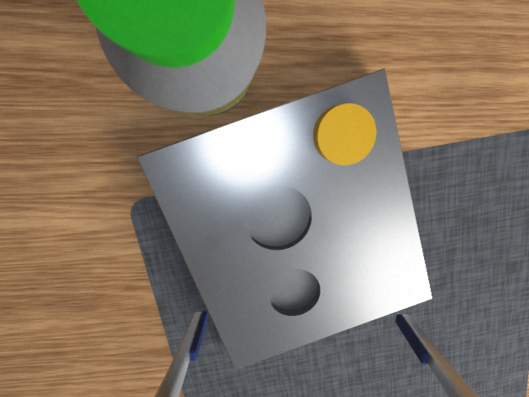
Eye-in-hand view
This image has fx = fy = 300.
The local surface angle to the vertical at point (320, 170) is 90°.
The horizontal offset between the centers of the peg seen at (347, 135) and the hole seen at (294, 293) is 4 inches.
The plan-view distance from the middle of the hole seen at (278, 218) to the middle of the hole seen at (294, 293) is 2 inches.
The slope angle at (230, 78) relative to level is 63°.
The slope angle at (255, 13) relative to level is 63°.
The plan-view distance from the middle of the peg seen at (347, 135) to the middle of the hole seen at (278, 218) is 2 inches.
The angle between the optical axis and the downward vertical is 16°.
